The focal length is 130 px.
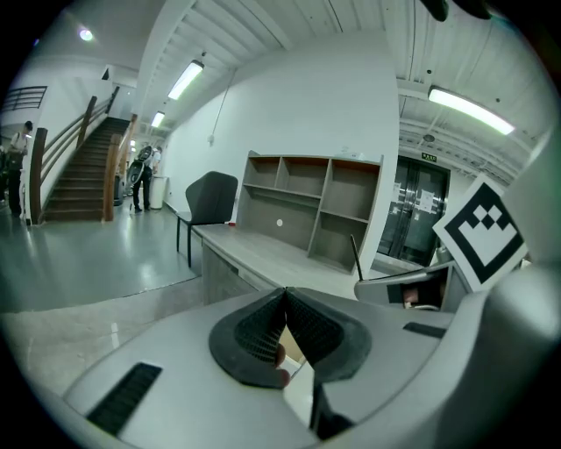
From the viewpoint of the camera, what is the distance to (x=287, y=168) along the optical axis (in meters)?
0.838

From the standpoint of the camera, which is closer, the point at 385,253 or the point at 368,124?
the point at 368,124

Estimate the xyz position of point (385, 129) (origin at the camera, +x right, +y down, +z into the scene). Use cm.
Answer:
(58.2, -52.6, 53.3)

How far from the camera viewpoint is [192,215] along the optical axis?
83.9cm

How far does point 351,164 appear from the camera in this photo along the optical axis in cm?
59.3

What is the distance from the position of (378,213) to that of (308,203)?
404 millimetres

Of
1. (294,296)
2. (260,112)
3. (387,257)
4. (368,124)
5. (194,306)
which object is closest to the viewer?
(294,296)

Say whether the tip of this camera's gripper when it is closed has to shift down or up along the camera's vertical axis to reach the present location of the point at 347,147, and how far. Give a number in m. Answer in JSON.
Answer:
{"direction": "up", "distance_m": 0.459}

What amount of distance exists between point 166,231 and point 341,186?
2.077 metres

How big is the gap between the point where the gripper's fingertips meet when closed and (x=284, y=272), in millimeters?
425

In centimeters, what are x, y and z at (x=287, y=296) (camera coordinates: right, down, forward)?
(0.5, 6.0, 9.9)

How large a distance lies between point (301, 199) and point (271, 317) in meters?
0.785

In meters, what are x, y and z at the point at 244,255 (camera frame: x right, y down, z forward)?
(-0.167, 0.146, 0.572)

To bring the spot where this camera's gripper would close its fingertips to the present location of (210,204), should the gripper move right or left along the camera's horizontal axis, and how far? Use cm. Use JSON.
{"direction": "left", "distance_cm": 53.2}

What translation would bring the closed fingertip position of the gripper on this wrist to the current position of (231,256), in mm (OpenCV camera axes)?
(-225, 94, 441)

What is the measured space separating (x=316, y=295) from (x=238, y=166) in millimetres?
1295

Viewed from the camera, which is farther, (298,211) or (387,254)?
(387,254)

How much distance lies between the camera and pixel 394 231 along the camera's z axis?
251.1 centimetres

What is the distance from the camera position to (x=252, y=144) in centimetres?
104.8

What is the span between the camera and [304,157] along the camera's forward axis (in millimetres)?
692

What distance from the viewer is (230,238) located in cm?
74.2

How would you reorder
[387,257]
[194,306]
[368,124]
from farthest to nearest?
[387,257]
[194,306]
[368,124]

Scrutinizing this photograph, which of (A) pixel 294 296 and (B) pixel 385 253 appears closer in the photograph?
(A) pixel 294 296

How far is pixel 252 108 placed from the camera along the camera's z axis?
1044 millimetres

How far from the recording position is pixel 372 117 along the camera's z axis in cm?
55.5

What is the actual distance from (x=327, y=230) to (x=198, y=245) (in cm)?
142.0

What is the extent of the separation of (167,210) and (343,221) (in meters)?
3.466
